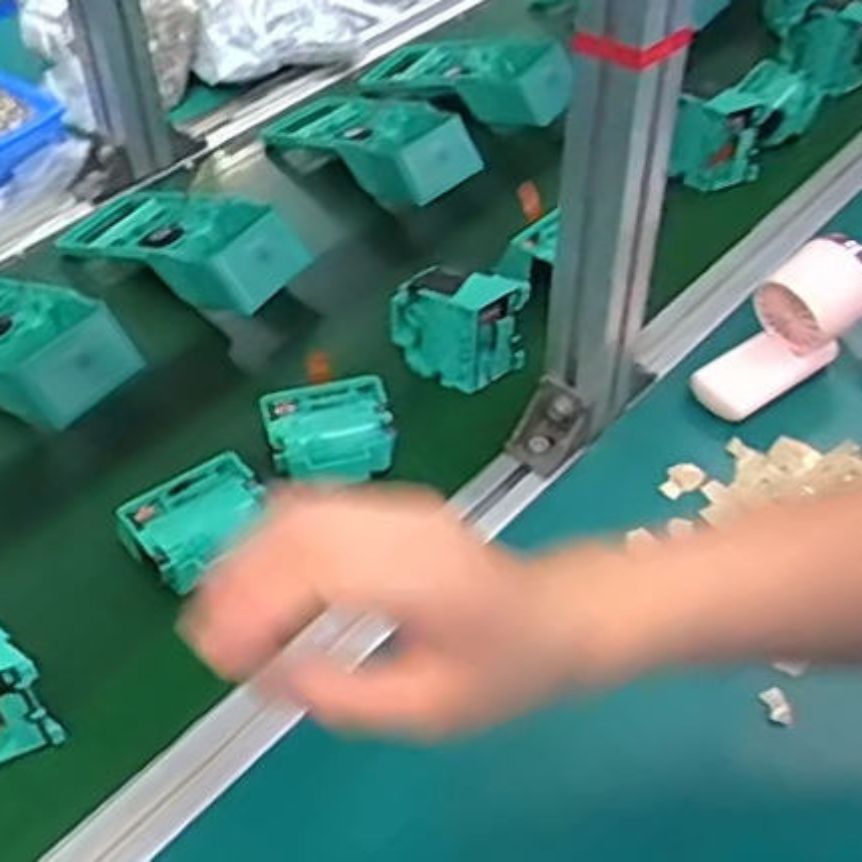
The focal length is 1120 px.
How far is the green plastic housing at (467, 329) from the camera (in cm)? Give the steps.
Endpoints: (390, 300), (529, 300)
True size ≈ 9.1 cm
Apparent size = 529 − 390 = 139 px
Distance from the camera = focal length × true size / apparent size = 1120 × 9.1 / 139 = 73.3 cm
